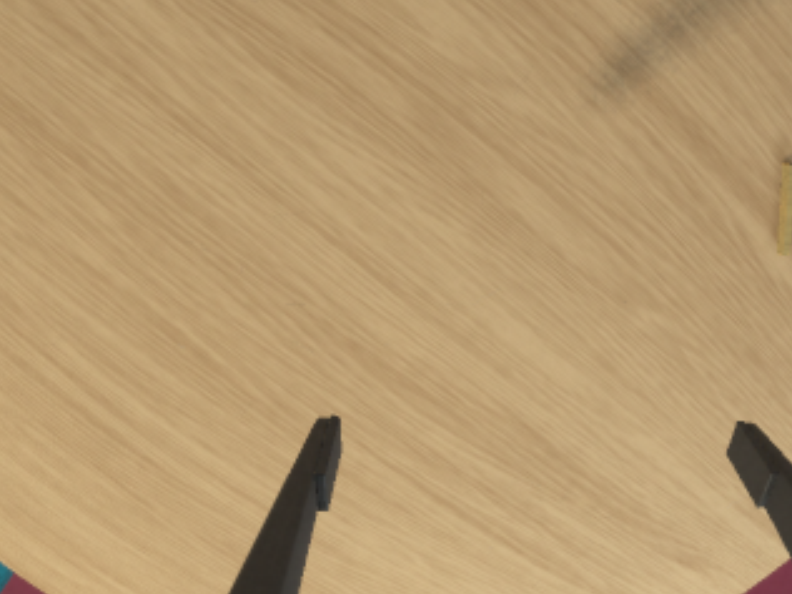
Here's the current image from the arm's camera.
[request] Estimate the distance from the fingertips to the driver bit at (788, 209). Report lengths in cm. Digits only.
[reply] 16.0
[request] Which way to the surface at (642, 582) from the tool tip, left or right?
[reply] right
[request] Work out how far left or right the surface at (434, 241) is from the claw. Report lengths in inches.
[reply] left: 1.1
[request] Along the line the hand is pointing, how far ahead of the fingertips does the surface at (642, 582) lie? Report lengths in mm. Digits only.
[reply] 109
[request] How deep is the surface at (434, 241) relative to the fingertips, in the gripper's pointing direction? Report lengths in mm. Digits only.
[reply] 109
